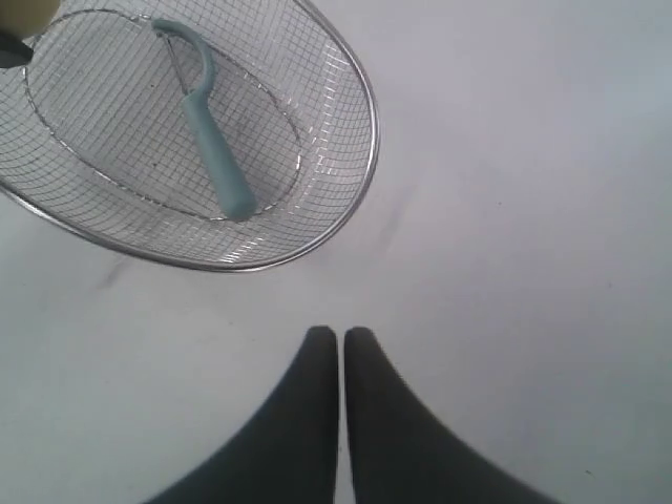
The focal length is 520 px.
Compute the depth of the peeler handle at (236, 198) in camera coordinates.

35.6 cm.

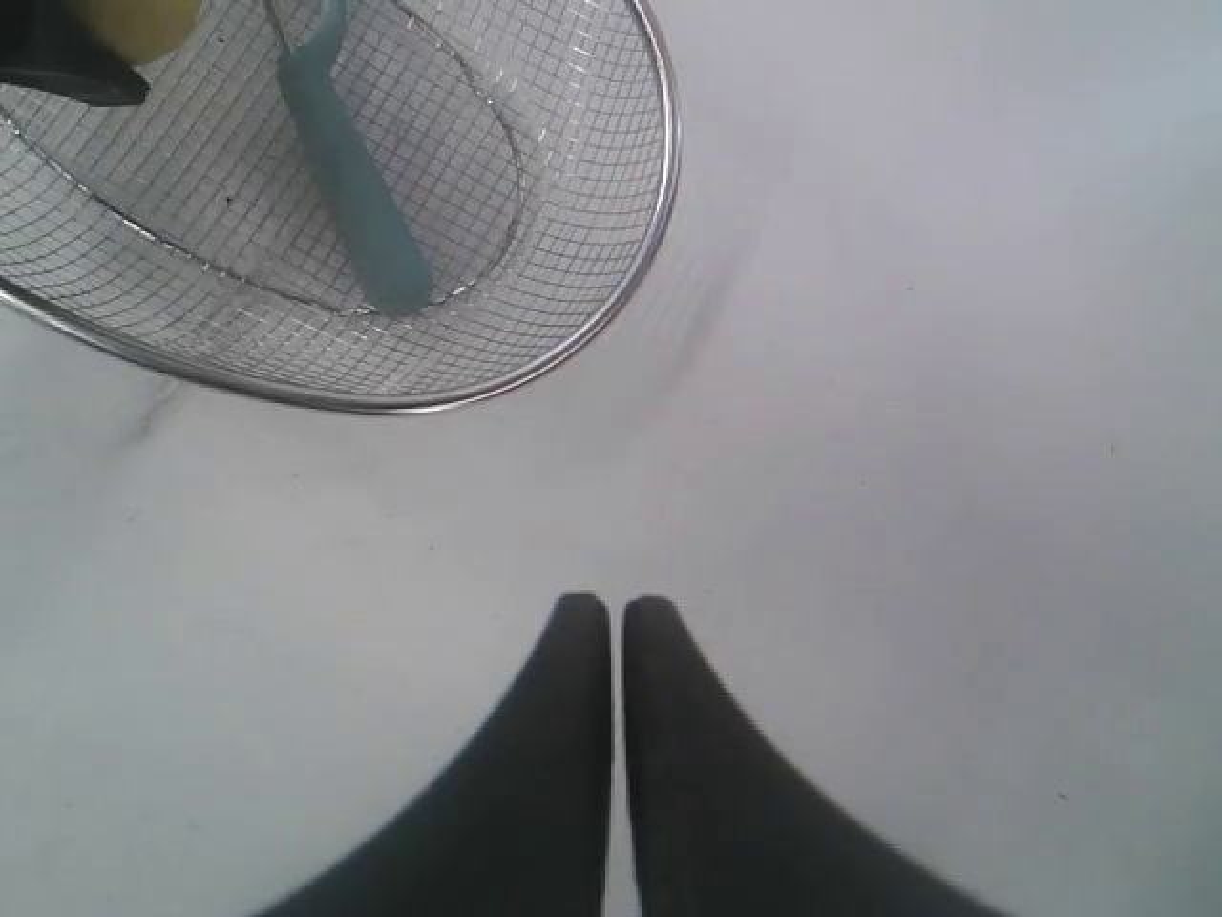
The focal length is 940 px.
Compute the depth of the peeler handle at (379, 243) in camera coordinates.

32.6 cm.

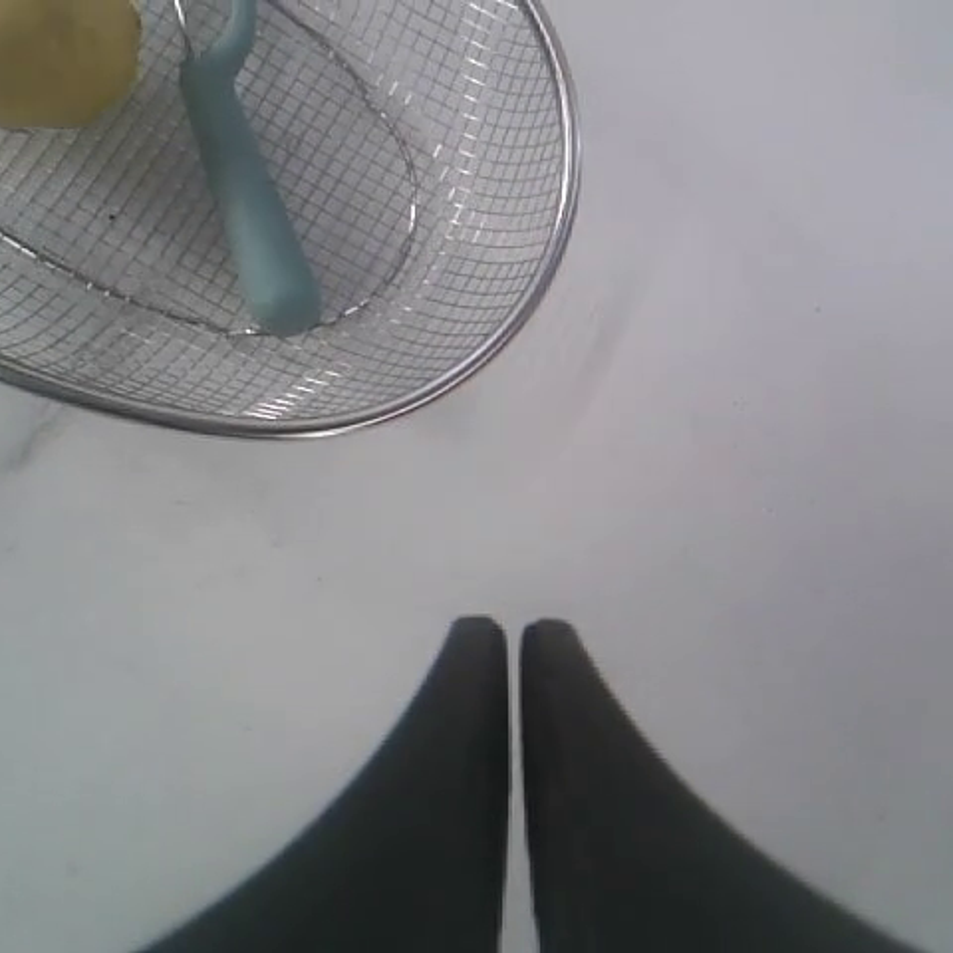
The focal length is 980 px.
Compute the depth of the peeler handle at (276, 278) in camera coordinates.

32.6 cm.

